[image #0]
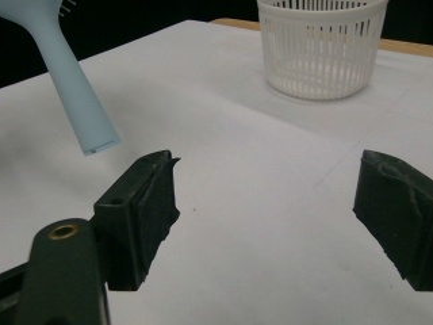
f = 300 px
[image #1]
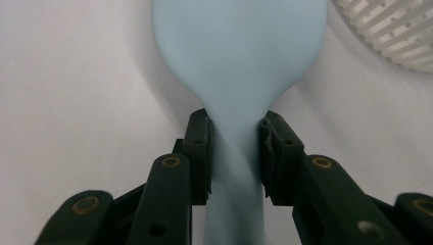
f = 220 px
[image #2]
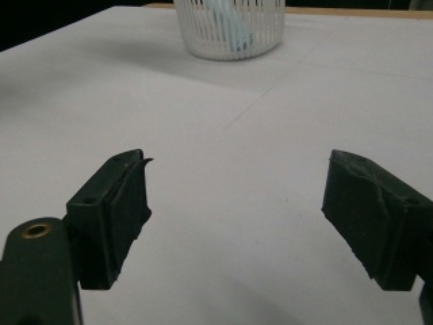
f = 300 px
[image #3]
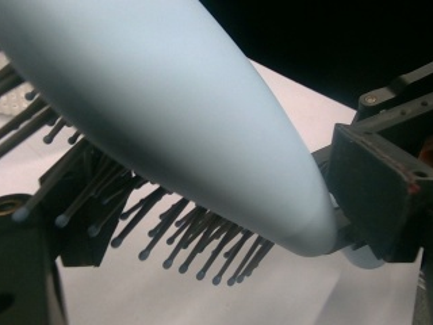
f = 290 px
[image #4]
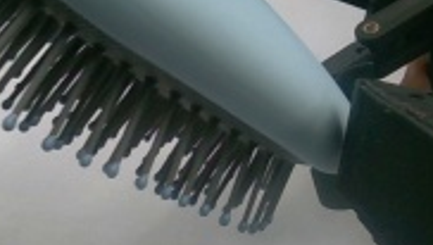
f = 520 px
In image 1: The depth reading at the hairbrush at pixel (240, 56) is 7 cm.
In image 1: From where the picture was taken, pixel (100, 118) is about 11 cm away.
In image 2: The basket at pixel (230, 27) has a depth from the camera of 30 cm.
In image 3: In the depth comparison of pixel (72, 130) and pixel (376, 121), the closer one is pixel (376, 121).
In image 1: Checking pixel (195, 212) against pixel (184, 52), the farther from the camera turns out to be pixel (195, 212).
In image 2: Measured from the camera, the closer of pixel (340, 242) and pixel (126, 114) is pixel (340, 242).
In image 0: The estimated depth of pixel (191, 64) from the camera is 46 cm.
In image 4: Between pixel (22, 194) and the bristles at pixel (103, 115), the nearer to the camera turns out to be the bristles at pixel (103, 115).
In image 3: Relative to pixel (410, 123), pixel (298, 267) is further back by 8 cm.
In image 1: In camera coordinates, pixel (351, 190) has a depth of 6 cm.
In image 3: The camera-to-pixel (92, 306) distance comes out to 15 cm.
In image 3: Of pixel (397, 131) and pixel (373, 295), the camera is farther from pixel (373, 295).
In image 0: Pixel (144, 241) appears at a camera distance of 8 cm.
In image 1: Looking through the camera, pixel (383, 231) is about 5 cm away.
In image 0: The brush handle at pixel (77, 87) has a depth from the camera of 22 cm.
